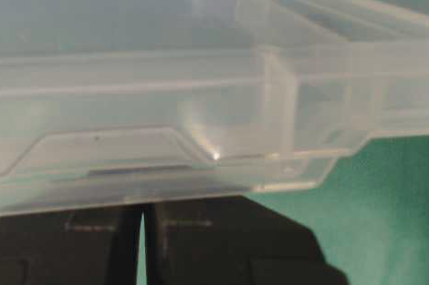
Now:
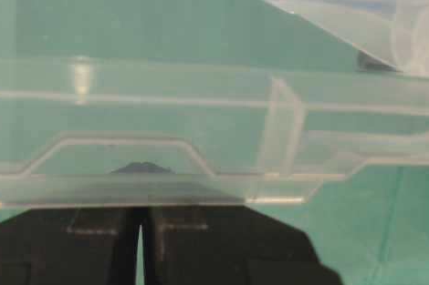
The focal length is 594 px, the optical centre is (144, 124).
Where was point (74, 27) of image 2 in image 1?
out of view
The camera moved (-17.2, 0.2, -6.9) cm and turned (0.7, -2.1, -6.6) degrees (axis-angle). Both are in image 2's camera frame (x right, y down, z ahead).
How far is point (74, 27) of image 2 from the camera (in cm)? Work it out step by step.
In image 1: out of view, so can't triangulate
Depth by eye ≈ 31.1 cm
